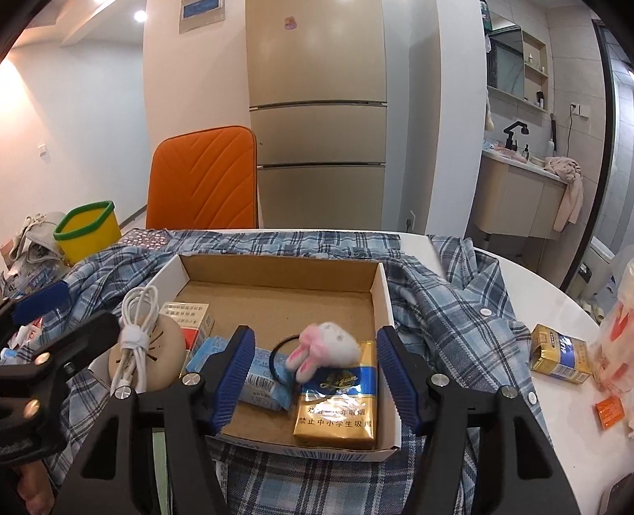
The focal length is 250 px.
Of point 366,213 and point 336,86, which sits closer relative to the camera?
point 336,86

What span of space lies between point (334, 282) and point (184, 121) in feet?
5.151

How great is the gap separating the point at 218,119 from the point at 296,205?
827mm

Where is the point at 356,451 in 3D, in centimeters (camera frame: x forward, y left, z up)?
(10.1, -2.1, -10.1)

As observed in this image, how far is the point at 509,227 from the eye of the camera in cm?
108.5

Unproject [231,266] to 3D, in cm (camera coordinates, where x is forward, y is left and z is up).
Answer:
(27.3, 9.7, -1.0)

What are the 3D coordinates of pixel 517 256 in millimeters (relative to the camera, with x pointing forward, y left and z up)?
(1635, -1716, 25)

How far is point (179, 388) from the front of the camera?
0.213 feet

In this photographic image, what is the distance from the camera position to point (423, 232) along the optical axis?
45.28 inches

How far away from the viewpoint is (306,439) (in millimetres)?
125

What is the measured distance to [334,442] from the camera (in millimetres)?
122

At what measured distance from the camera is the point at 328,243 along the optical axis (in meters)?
0.373

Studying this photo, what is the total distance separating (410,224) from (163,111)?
171.2 cm

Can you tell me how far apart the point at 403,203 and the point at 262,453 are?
60.50 inches

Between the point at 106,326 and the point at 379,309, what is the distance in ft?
0.689

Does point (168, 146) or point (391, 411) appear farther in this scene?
point (168, 146)

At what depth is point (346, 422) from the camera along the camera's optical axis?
132 mm

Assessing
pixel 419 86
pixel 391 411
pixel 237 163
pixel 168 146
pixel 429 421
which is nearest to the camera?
pixel 429 421

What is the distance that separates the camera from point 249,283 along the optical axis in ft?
0.920

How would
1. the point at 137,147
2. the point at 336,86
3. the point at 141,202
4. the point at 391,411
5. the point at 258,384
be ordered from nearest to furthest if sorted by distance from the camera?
the point at 391,411
the point at 258,384
the point at 336,86
the point at 137,147
the point at 141,202

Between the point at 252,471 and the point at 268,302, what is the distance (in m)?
0.170

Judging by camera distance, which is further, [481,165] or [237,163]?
[481,165]

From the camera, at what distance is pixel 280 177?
3.143ft
